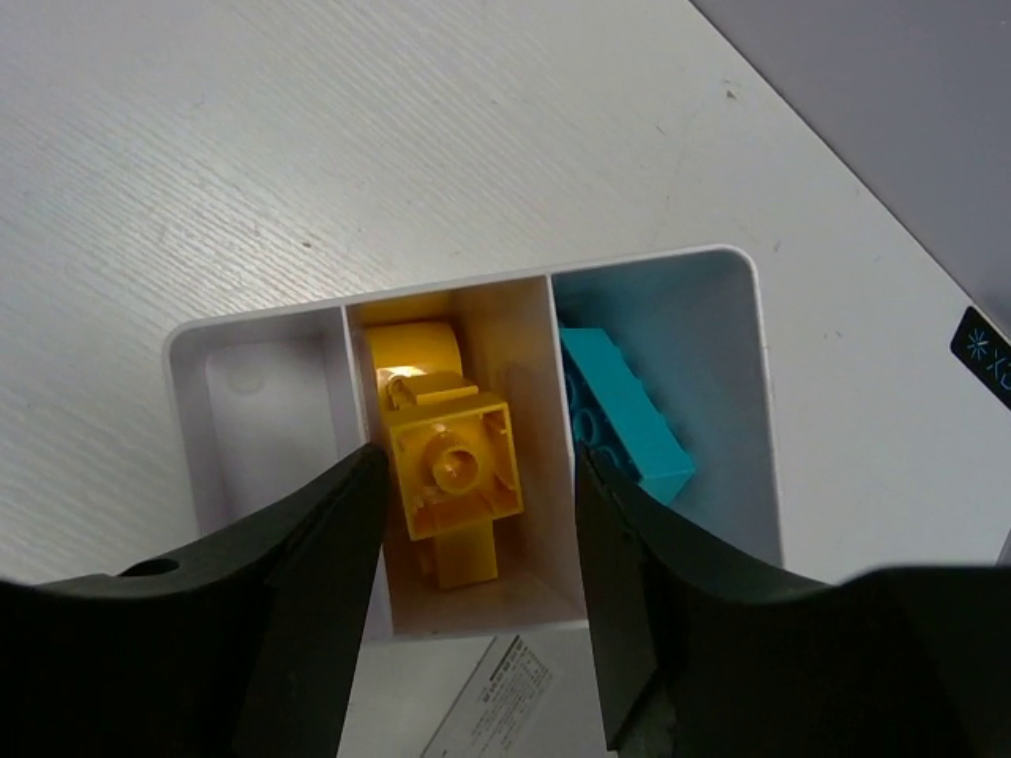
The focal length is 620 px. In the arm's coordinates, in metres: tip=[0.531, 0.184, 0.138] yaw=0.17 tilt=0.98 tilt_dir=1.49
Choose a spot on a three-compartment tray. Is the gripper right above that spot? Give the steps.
Three-compartment tray: at (269, 386)
Where the gripper would land: (454, 451)
Gap right in the picture ≈ -0.049 m
Gap up in the picture ≈ 0.021 m
Picture right, in the arm's axes = (cos(yaw), sin(yaw)) = (cos(0.17), sin(0.17)) = (0.986, 0.169)
Picture up, in the arm's axes = (-sin(yaw), cos(yaw)) = (-0.169, 0.986)
Move = gap right * picture right + gap up * picture up = -0.049 * (0.986, 0.169) + 0.021 * (-0.169, 0.986) = (-0.052, 0.012) m
New position = tip + move = (0.531, 0.184) + (-0.052, 0.012) = (0.479, 0.196) m
Length of the move = sqrt((-0.052)^2 + 0.012^2) = 0.053 m
Lined up (within 0.02 m)? 0.053 >= 0.02, so no
